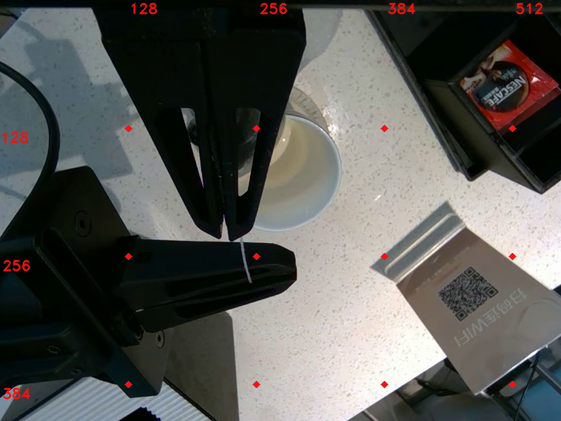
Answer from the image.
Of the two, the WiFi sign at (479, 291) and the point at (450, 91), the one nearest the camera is the point at (450, 91).
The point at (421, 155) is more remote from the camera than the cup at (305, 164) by 6.9 centimeters.
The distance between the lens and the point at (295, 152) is 34.2 centimeters.
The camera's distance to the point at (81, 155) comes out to 35.0 centimeters.
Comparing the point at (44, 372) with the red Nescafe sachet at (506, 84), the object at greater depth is the red Nescafe sachet at (506, 84).
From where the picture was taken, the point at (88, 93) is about 32.8 centimeters away.
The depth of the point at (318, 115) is 35.9 centimeters.
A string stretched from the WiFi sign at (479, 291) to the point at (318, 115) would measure 22.1 centimeters.
